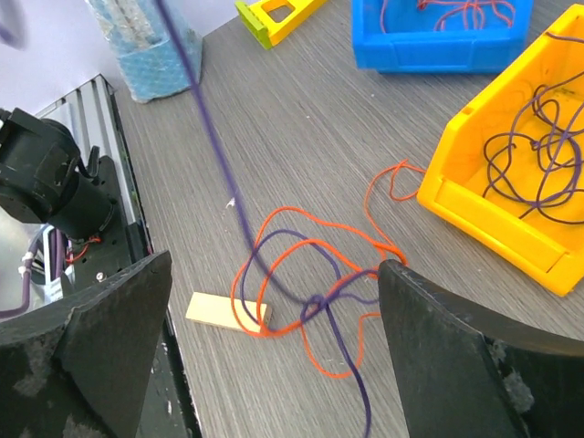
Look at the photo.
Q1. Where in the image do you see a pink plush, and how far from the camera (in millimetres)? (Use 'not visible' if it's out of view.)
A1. not visible

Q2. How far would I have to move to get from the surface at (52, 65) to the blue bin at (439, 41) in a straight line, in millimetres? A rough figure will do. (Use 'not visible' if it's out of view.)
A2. About 573 mm

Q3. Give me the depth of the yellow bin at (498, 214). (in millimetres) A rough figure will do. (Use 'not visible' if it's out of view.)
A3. About 274 mm

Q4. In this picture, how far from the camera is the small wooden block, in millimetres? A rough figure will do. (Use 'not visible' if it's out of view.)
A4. About 337 mm

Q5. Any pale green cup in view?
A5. No

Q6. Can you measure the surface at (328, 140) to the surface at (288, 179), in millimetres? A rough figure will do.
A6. About 59 mm

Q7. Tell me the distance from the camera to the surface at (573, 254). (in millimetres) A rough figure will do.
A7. About 243 mm

